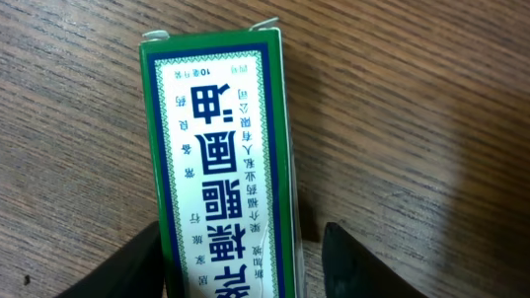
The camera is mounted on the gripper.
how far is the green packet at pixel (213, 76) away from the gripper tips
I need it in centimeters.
~5.1 centimeters
